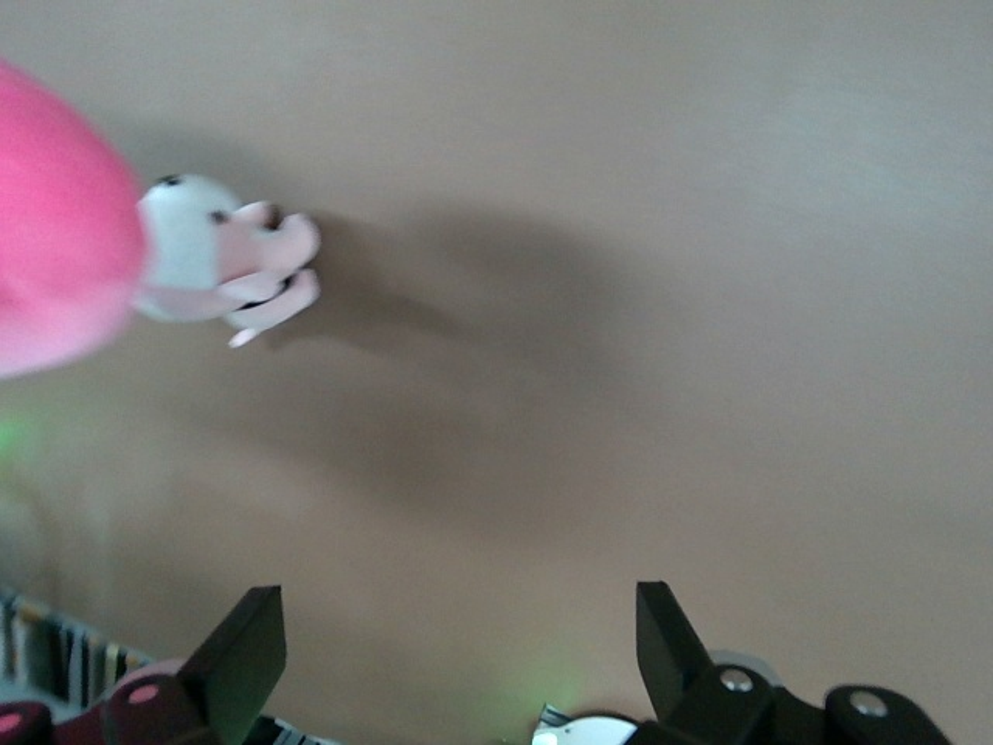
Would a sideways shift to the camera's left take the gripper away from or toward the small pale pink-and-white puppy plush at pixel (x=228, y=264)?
Toward
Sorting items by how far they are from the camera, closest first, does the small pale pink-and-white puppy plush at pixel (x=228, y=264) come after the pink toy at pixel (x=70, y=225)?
Yes
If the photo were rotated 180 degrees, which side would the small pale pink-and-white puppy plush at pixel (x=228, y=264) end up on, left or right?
Right
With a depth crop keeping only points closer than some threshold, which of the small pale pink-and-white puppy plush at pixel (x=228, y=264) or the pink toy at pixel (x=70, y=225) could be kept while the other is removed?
The pink toy
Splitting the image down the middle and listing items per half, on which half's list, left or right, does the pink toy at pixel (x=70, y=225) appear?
Left
